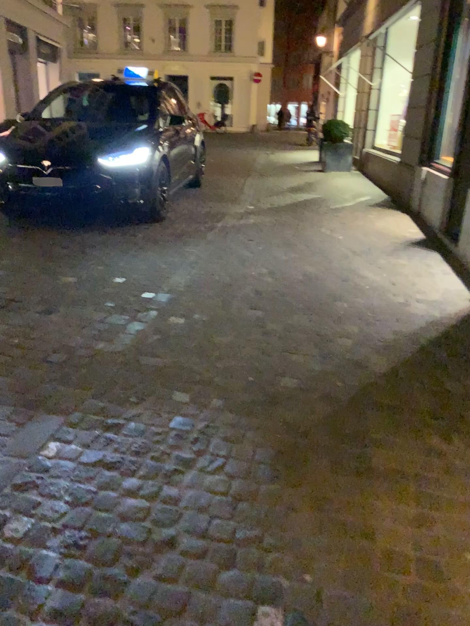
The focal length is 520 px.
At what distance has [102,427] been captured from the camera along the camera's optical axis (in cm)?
231

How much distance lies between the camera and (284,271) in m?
4.59

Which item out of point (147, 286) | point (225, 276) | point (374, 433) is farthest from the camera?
point (225, 276)

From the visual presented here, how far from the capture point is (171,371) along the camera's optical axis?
2.82 metres

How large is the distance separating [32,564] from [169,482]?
556 millimetres

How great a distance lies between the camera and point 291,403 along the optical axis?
257 cm

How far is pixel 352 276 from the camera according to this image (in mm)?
4488

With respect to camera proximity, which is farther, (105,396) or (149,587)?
(105,396)

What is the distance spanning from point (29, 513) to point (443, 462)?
1619 millimetres

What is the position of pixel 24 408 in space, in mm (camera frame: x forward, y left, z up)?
(2441, 986, -482)

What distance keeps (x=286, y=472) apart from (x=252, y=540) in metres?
0.38

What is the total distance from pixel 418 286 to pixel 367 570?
9.96ft

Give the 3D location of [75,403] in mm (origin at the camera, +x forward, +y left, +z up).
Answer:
(2488, 758, -467)

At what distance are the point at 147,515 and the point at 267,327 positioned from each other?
1.78 metres

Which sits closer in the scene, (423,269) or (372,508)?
(372,508)

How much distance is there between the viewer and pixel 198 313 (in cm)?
361

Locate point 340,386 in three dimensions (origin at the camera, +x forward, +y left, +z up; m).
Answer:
(2.74, -0.56, -0.42)

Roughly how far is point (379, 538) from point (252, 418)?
83cm

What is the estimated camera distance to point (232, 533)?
178 cm

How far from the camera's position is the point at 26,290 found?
12.7 feet

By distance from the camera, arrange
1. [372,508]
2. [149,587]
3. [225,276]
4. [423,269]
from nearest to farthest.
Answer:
[149,587] < [372,508] < [225,276] < [423,269]

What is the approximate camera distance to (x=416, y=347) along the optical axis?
3.18 m
